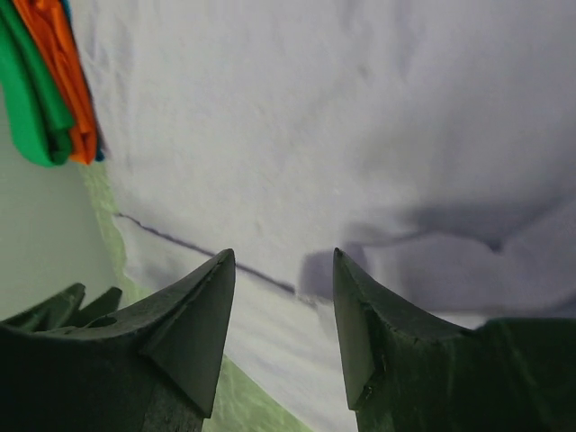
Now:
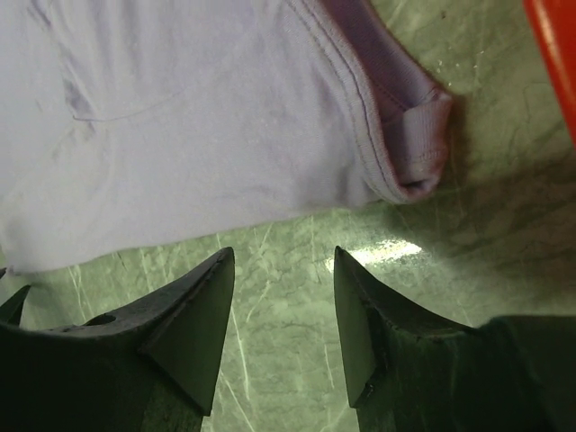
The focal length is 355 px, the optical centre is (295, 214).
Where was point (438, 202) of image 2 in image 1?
out of view
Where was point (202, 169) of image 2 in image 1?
out of view
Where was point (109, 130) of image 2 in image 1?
hidden
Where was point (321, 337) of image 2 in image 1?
out of view
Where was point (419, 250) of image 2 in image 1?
out of view
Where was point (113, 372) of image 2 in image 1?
on the gripper
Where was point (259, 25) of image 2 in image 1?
out of view
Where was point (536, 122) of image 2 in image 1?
out of view
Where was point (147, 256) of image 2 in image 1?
out of view
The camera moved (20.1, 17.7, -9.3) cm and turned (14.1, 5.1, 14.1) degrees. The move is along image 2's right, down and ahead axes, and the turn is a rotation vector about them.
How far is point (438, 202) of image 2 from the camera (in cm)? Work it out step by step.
Match in image 1: out of view, so can't triangulate
Depth ≈ 14.4 cm
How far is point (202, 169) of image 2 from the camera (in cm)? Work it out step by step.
Match in image 1: out of view, so can't triangulate
Depth ≈ 22.4 cm
